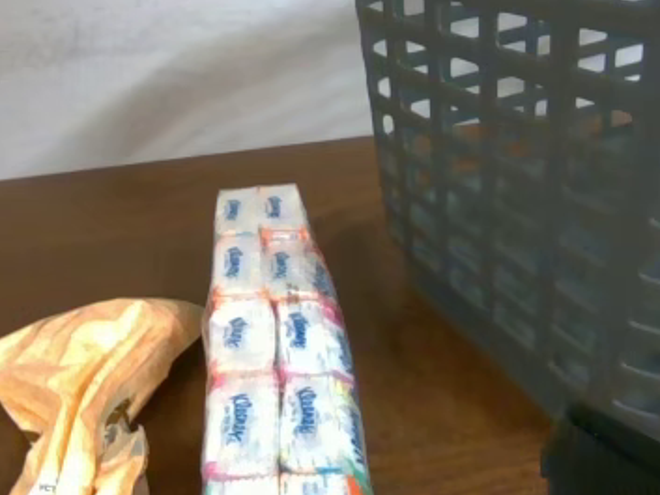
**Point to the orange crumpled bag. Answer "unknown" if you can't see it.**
(83,411)

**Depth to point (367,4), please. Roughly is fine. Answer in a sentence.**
It's 30 cm away.

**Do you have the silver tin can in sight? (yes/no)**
no

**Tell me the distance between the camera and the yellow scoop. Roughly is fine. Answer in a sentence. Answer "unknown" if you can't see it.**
unknown

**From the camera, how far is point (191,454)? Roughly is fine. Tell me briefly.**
30 cm from the camera.

